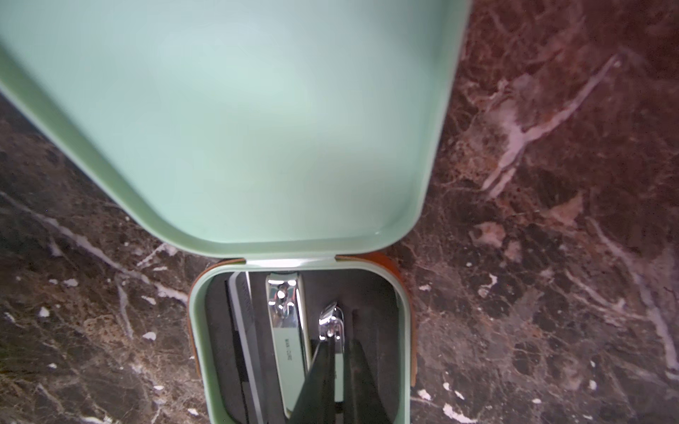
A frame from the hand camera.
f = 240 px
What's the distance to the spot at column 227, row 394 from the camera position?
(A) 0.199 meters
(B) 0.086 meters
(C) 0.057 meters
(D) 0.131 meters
D
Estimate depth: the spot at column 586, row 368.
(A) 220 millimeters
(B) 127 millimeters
B
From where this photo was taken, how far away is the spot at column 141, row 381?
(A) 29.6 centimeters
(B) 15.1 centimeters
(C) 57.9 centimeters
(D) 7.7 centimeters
B
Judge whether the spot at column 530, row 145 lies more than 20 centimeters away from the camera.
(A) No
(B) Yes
A
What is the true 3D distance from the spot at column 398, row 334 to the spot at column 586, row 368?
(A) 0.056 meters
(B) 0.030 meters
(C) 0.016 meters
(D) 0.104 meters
D
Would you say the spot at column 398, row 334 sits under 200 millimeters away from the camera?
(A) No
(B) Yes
B
